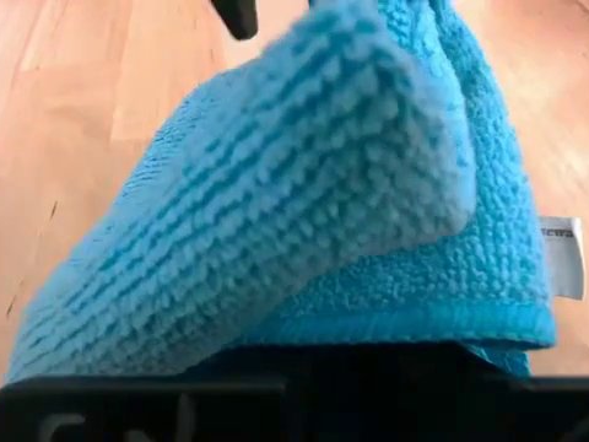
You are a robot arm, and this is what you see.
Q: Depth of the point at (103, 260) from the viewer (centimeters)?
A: 6.8 centimeters
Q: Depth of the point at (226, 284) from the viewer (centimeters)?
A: 6.1 centimeters
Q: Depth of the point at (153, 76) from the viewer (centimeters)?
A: 16.9 centimeters
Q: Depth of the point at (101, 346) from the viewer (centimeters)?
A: 6.6 centimeters
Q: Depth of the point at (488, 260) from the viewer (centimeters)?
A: 6.3 centimeters
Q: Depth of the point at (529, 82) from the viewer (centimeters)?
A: 16.3 centimeters
